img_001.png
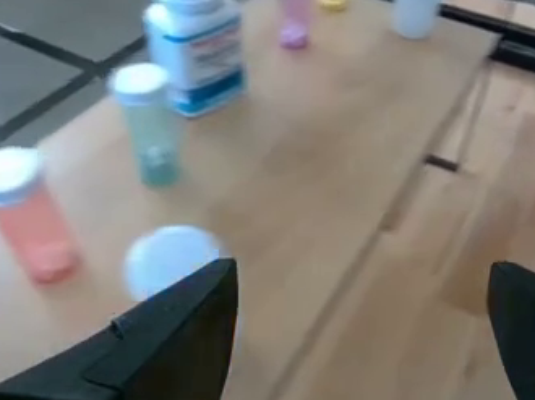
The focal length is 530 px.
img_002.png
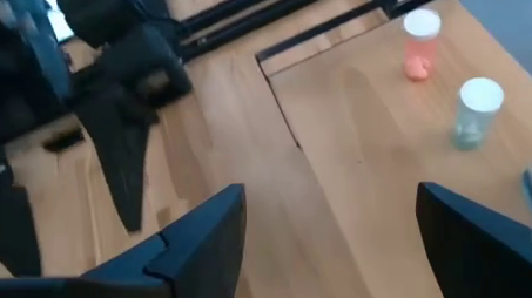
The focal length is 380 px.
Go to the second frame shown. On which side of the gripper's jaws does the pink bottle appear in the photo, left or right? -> right
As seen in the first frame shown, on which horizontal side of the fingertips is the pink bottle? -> left
